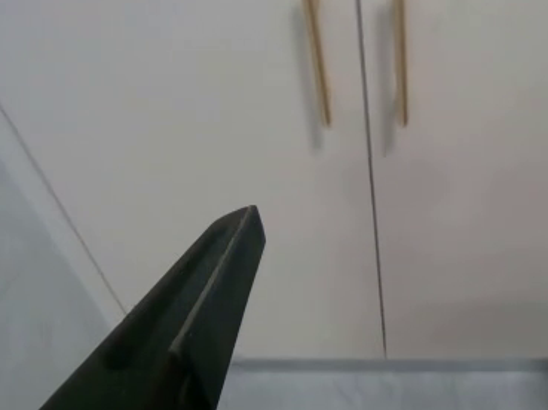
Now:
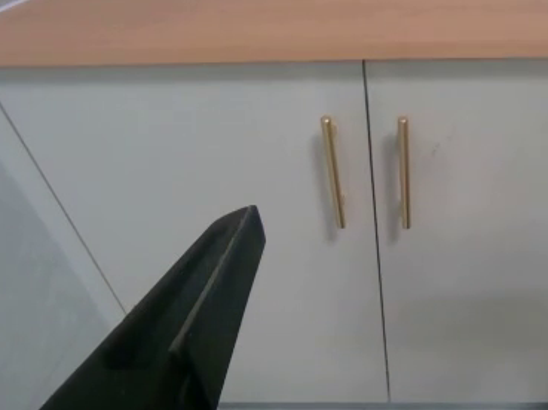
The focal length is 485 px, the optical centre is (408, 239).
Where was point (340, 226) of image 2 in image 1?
[327, 128]
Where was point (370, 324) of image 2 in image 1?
[363, 259]
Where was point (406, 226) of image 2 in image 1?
[402, 125]
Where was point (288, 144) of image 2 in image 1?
[263, 15]
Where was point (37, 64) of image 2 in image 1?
out of view
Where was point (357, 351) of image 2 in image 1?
[348, 294]
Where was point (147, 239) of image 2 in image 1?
[103, 147]
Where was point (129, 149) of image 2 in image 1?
[74, 21]
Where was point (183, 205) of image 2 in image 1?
[142, 100]
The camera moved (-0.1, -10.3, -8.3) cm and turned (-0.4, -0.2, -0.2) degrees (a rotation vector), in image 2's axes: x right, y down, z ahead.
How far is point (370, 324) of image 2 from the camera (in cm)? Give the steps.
In image 1: (363, 259)
Lens distortion: small
Corrected for the turn = (363, 259) rotated by (0.4, 0.2, 0.2) degrees = (365, 255)
Shift in y = 255 − 324 = -69 px
Pixels from centre = 255 − 239 = 16 px
Depth = (focal length × move down − pixels from centre × move ahead) ÷ shift = (485 × (-10.3) − 16 × (-8.3)) ÷ (-69) = (-4995.5 − (-132.8)) ÷ (-69) = -4862.7 ÷ (-69) = 70.5 cm
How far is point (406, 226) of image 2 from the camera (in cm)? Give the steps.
In image 1: (402, 125)
Lens distortion: small
Corrected for the turn = (402, 125) rotated by (0.4, 0.2, 0.2) degrees = (404, 121)
Shift in y = 121 − 226 = -105 px
Pixels from centre = 121 − 239 = -118 px
Depth = (focal length × move down − pixels from centre × move ahead) ÷ shift = (485 × (-10.3) − (-118) × (-8.3)) ÷ (-105) = (-4995.5 − 979.4) ÷ (-105) = -5974.9 ÷ (-105) = 56.9 cm
